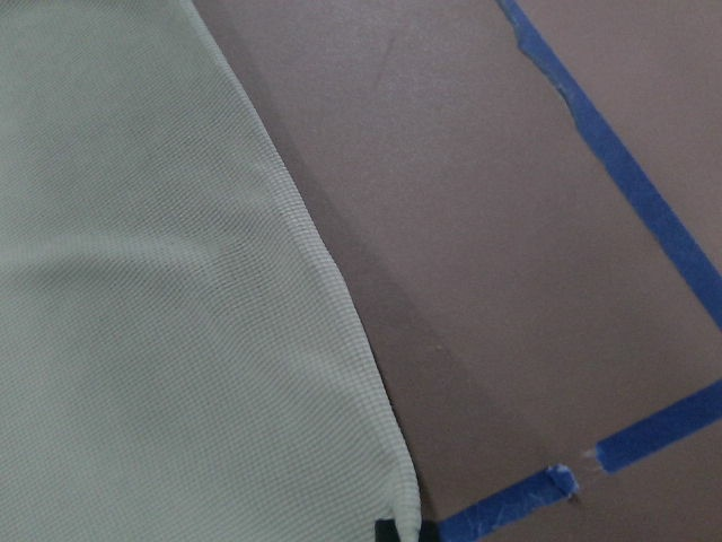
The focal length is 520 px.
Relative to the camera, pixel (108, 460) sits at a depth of 8.0 in.
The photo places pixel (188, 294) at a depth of 8.3 in.
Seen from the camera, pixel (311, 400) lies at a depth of 7.2 in.
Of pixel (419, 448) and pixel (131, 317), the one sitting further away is pixel (131, 317).
